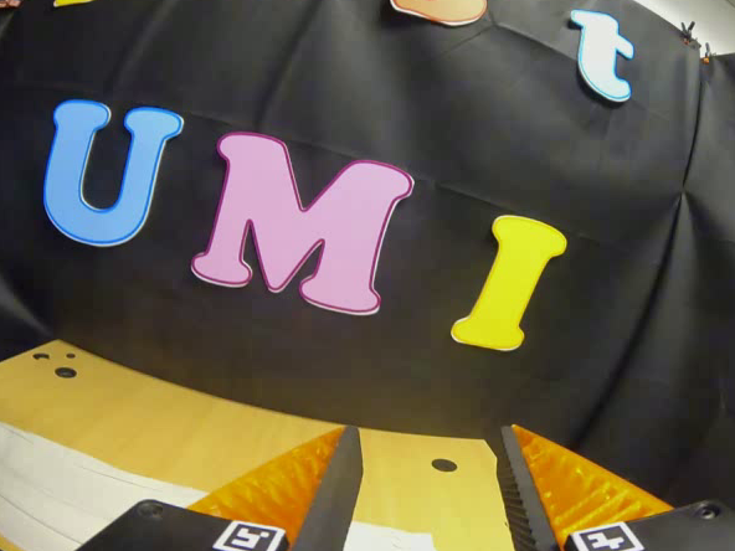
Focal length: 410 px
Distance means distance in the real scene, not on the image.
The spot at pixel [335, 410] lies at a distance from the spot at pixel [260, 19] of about 92.0cm.
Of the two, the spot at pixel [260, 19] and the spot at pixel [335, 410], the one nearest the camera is the spot at pixel [260, 19].
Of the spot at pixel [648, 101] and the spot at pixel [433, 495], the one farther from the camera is the spot at pixel [648, 101].
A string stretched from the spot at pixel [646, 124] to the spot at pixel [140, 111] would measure 116.1cm.
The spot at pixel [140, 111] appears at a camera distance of 61.1cm.
